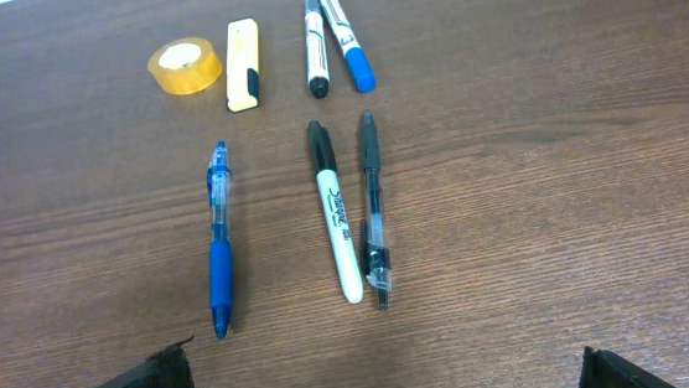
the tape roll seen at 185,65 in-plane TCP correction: Left 16.8 cm, up 5.2 cm
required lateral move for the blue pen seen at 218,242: Left
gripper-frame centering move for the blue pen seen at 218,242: Left 9.9 cm, down 3.5 cm
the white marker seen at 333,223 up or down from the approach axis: Down
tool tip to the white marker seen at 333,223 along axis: 13.2 cm
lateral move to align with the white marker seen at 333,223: Left 3.2 cm
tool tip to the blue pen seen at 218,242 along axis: 13.1 cm
